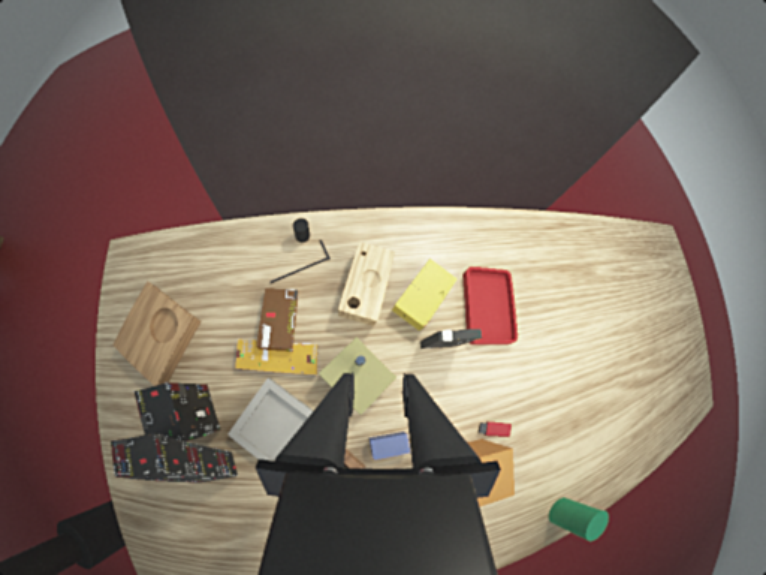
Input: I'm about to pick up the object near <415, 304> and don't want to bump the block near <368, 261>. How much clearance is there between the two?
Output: 1.5 cm
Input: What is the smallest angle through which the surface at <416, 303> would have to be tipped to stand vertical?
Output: 90 deg
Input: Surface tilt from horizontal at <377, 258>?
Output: 0 deg
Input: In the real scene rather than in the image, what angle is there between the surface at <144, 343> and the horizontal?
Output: 1 deg
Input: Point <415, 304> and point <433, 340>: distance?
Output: 5.3 cm
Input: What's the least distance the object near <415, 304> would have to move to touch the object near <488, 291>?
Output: 1.9 cm
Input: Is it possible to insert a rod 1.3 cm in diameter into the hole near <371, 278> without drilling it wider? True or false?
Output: True
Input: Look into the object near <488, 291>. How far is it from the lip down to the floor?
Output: 1.0 cm
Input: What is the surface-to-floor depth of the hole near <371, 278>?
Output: 0.4 cm
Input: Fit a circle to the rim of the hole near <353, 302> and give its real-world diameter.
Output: 1.4 cm
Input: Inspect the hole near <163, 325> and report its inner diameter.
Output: 4.3 cm
